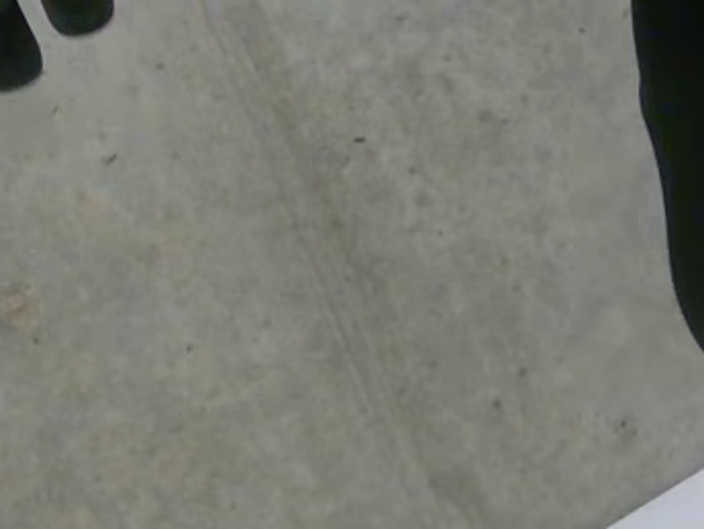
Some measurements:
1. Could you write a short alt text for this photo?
A worn grey floor with faint streaks and small dark specks, with dark shapes at the edges.
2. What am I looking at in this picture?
It's a view of a mottled grey surface with a long faint streak running across it, dark rounded shapes at the top left and right edge, and a pale corner at the bottom right.
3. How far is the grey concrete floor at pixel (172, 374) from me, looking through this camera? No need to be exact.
It's about 661 mm away.
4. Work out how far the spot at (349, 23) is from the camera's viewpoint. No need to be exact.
It's about 729 mm away.
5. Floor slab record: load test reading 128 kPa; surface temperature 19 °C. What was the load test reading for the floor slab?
The load test reading was 128 kPa.
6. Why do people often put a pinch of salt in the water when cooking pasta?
Salt seasons the pasta as it absorbs the water.
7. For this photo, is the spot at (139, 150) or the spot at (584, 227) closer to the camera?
The spot at (139, 150) sits closer.
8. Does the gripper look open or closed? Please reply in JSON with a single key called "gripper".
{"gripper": "open"}
